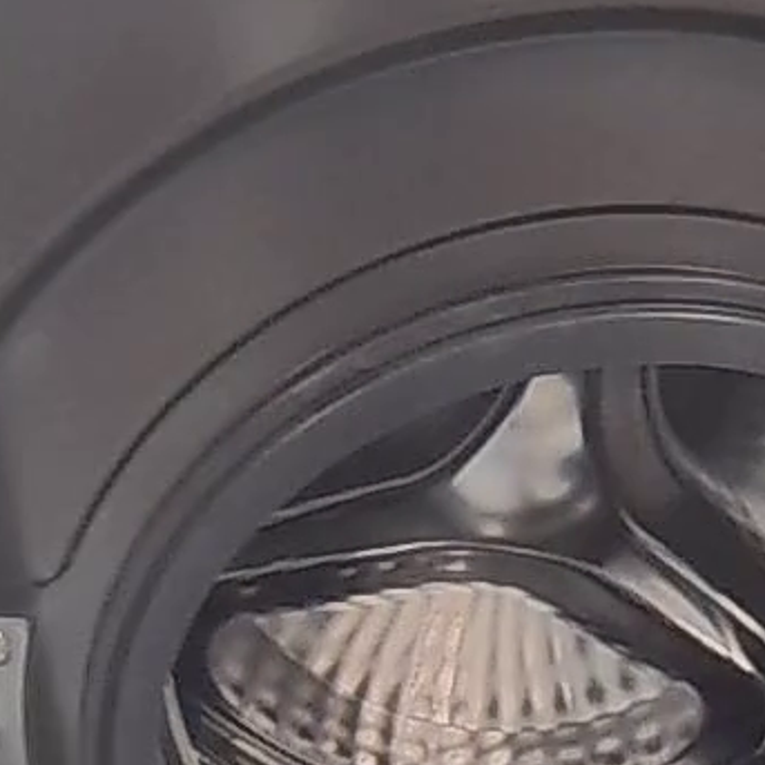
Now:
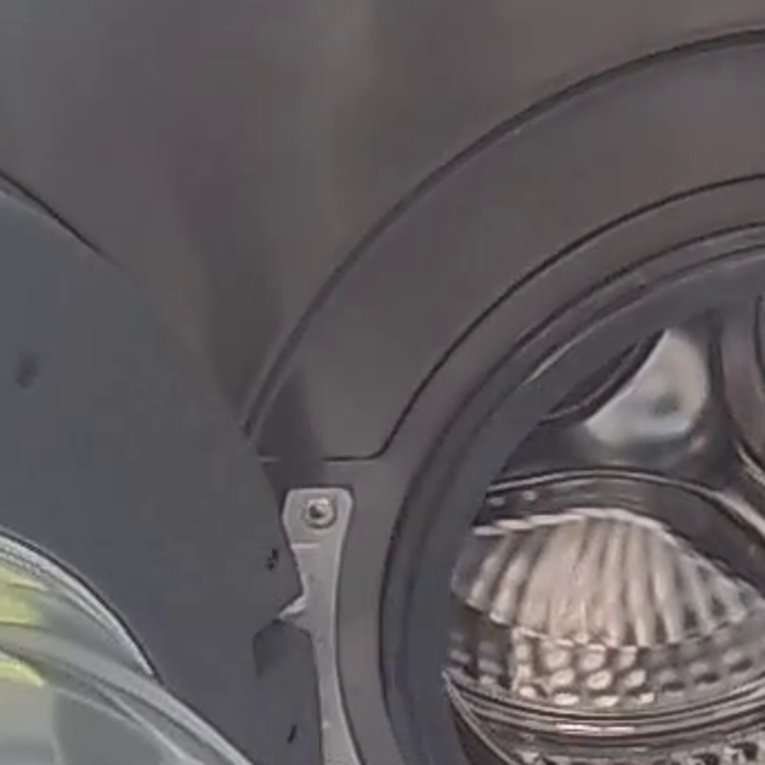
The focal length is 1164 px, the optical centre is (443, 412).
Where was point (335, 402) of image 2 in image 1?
[14, 498]
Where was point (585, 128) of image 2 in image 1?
[287, 156]
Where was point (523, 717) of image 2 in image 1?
out of view
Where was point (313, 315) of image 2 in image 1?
out of view
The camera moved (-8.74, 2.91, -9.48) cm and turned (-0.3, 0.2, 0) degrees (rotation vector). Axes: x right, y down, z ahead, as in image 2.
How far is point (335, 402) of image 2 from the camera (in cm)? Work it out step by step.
In image 1: (14, 498)
Lens distortion: too large to triangulate
Depth ≈ 41.3 cm
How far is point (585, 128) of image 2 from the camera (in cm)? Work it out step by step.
In image 1: (287, 156)
Lens distortion: small
Without the rotation = (287, 156) rotated by (0.3, -0.2, 0) degrees = (283, 149)
Disparity in x = 283 - 585 = -302 px
Pixels from centre = 283 - 443 = -160 px
Depth = (focal length · move right - pixels from centre · move ahead) / disparity = (1164 · (-8.74) - (-160) · (-9.48)) / (-302) = (-10173.36 - 1516.8) / (-302) = -11690.16 / (-302) = 38.7 cm
